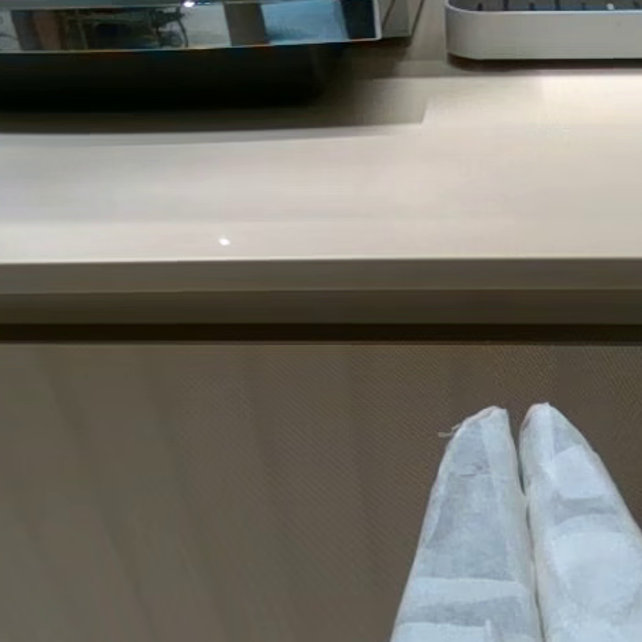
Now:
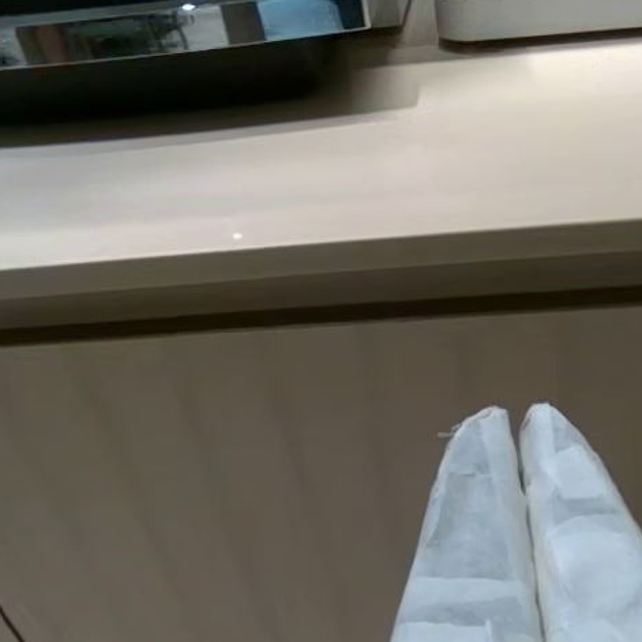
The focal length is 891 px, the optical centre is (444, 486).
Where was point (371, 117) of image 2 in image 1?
[375, 131]
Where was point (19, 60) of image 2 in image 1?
[13, 43]
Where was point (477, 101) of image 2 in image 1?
[483, 122]
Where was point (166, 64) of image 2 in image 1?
[166, 60]
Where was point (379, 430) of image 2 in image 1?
[363, 452]
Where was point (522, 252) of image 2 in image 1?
[524, 283]
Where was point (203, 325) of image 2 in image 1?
[188, 334]
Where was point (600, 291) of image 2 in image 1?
[600, 326]
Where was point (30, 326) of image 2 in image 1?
[6, 323]
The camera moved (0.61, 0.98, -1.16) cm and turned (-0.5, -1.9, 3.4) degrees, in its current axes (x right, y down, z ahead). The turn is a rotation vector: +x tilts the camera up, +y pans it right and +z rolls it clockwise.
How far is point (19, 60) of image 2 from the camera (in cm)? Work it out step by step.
Match in image 1: (13, 43)
Lens distortion: small
With the camera's turn undone = (13, 43) rotated by (0.5, 1.9, -3.4) degrees = (22, 66)
Disparity in y = 66 − 60 = 6 px, too small to triangulate
Estimated depth ≈ 44.6 cm
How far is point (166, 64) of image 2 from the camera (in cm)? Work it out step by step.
Match in image 1: (166, 60)
Lens distortion: small
With the camera's turn undone = (166, 60) rotated by (0.5, 1.9, -3.4) degrees = (172, 71)
Disparity in y = 71 − 64 = 7 px, too small to triangulate
Estimated depth ≈ 47.1 cm
